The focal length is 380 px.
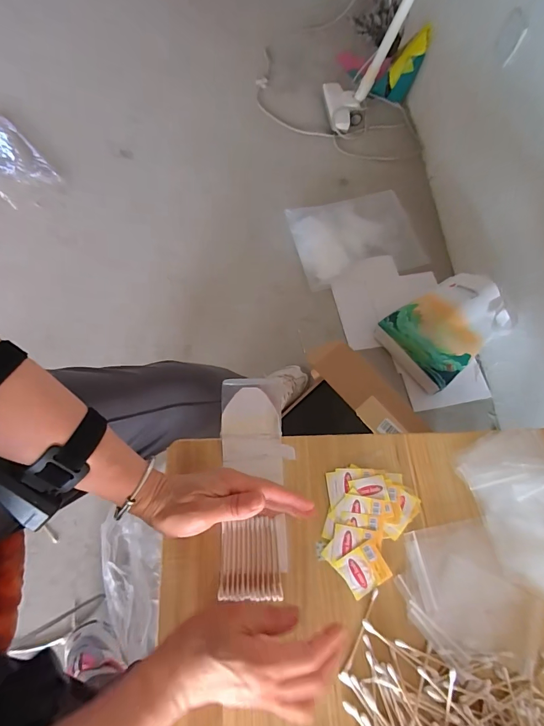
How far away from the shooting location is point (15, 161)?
1.695 meters

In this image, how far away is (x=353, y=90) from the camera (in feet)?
7.563

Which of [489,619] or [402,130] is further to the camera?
[402,130]

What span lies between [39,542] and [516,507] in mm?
947

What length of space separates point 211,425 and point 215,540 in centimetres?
15.3

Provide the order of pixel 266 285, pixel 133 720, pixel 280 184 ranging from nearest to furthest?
pixel 133 720 < pixel 266 285 < pixel 280 184

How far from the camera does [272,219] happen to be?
159.3 centimetres

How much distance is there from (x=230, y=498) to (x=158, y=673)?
0.426ft

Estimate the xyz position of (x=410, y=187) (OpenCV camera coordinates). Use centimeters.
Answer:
(58.3, -73.6, 158.2)

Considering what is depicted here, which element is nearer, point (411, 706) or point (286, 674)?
point (286, 674)

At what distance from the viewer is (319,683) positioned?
0.965 feet

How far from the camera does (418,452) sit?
43.2cm

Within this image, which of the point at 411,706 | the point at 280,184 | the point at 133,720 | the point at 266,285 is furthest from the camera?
the point at 280,184

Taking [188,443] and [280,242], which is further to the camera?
[280,242]

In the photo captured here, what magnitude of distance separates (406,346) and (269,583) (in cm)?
79.1

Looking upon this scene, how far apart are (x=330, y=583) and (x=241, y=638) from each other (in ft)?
0.390

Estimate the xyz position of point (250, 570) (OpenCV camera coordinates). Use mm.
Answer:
(-21, 204, 371)

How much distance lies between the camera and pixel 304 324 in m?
1.230

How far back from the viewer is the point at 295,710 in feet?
0.961

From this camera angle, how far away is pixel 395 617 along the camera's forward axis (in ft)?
1.193

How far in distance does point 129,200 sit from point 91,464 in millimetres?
1804

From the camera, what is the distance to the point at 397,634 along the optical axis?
1.173ft

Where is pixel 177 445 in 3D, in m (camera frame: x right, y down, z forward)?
(-0.103, 0.091, 0.414)
